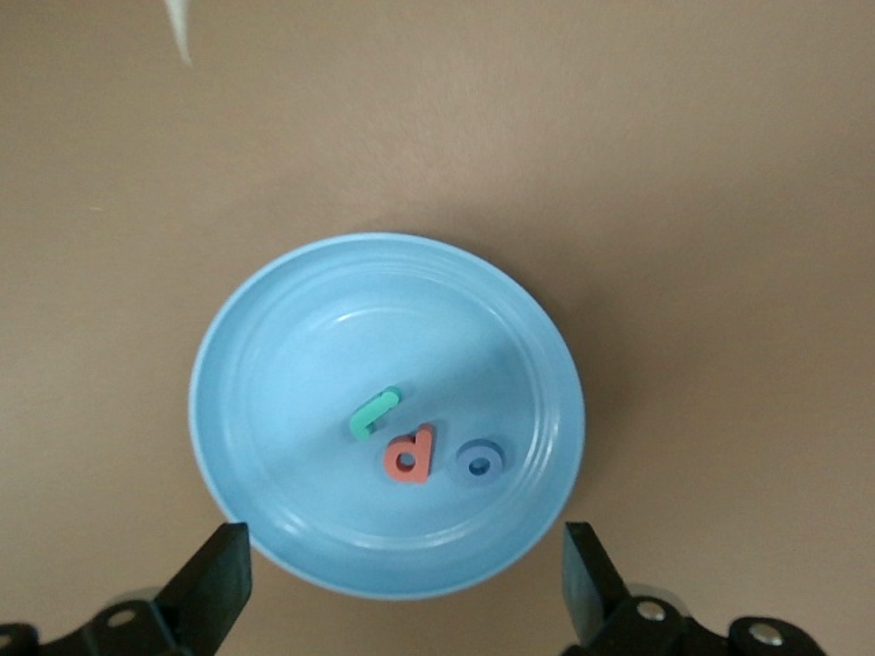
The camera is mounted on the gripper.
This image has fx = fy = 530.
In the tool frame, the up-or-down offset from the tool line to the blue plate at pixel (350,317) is 0.061 metres up.
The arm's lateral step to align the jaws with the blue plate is 0.037 metres left.
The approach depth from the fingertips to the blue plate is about 0.114 metres.
